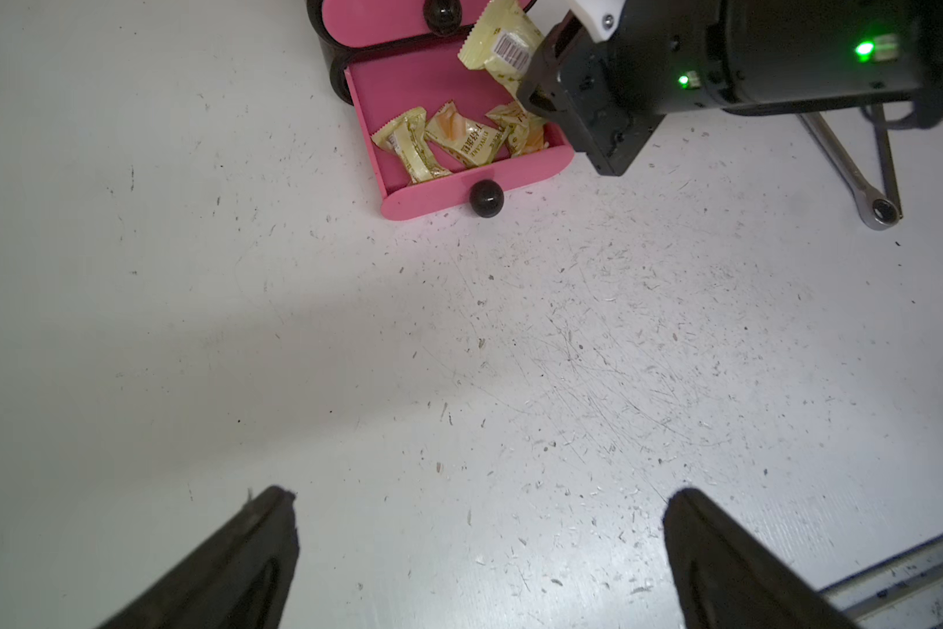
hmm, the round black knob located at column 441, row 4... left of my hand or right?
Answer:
Left
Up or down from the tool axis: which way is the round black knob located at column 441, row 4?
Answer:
Up
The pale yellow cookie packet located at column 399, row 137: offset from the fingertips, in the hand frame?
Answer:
7.1 cm to the left / 4.6 cm up / 27.8 cm forward
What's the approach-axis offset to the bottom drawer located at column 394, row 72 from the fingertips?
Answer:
37.2 cm
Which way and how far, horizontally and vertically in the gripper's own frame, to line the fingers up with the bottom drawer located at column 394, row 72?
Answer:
8.9 cm to the left / 9.2 cm up
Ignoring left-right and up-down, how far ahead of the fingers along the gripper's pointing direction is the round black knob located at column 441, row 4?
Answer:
29.1 cm
